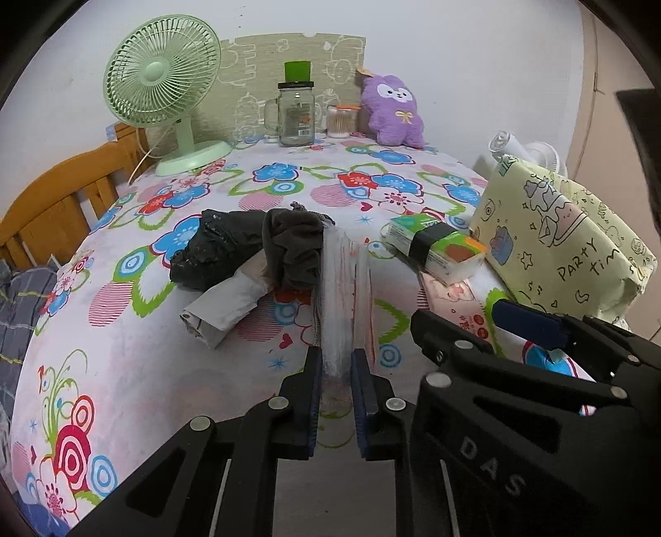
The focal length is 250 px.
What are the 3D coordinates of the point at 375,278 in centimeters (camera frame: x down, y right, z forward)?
(-0.8, 3.2, 18.9)

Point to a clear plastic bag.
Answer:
(341, 298)

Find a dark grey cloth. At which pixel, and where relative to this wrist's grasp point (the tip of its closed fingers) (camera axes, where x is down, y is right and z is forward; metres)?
(296, 244), offset (-0.061, -0.022, 0.018)

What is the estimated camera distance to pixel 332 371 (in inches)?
4.54

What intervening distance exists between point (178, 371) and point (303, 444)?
110 millimetres

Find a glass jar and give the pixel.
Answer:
[296, 114]

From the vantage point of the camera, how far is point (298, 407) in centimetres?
7.4

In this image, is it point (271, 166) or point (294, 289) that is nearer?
point (294, 289)

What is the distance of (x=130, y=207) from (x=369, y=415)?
16.96 inches

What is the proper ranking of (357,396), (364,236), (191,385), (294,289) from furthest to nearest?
(364,236), (294,289), (191,385), (357,396)

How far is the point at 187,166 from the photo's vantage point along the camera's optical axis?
37.6 centimetres

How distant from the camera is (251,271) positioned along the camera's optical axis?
0.166 meters

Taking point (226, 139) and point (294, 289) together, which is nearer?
point (294, 289)

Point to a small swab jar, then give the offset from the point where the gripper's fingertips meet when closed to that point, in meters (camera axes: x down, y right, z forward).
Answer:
(341,121), offset (-0.410, 0.019, 0.350)

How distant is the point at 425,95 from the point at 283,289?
70.6 cm

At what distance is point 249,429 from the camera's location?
0.061 meters

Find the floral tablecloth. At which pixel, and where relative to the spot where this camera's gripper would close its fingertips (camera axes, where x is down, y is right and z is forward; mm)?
[136, 372], offset (20, -129, -7)

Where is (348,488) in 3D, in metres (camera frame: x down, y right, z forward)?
(0.093, 0.007, 0.092)

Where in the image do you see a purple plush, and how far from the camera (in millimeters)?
(395, 110), 443 millimeters

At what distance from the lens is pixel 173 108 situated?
0.276 metres

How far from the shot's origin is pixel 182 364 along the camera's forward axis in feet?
0.436

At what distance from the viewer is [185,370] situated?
0.130m

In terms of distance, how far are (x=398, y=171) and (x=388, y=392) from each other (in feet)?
1.198
